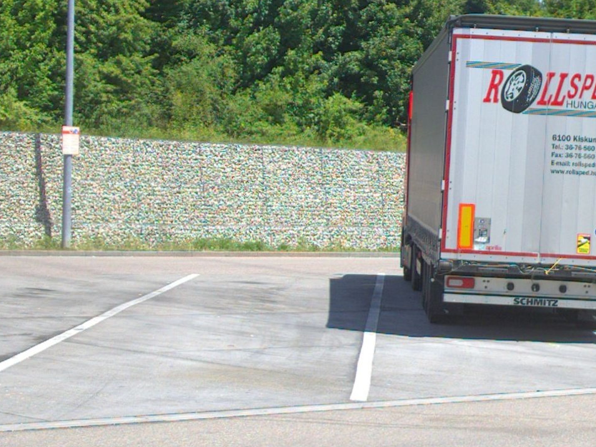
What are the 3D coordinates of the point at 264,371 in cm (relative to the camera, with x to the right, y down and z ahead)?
(-34, 147, 2153)

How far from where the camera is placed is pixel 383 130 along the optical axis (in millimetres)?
58675

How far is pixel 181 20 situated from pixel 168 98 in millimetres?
2441

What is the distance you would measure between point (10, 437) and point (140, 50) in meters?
38.5

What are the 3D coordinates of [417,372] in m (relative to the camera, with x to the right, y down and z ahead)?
(1.22, 1.52, 21.96)

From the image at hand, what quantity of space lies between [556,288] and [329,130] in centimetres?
3100

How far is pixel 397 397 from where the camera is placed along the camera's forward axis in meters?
19.5

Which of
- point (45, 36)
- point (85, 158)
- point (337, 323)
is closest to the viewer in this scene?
point (337, 323)

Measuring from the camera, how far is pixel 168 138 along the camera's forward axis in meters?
51.1

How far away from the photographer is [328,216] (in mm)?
54160

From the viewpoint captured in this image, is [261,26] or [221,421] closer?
[221,421]

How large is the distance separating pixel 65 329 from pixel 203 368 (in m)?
4.48

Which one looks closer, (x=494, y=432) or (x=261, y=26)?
(x=494, y=432)

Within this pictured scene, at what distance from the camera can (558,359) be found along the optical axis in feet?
78.5

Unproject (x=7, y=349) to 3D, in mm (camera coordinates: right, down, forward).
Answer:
(-3043, 1319, 22590)

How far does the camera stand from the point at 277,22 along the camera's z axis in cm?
5992

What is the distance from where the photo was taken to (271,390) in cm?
1958

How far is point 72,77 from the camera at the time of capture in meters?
52.2

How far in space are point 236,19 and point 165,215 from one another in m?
7.84

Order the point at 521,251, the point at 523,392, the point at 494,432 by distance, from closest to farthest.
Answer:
the point at 494,432 < the point at 523,392 < the point at 521,251

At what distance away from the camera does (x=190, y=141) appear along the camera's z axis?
2031 inches

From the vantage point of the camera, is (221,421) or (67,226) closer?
(221,421)

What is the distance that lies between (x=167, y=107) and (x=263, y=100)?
11.9 ft
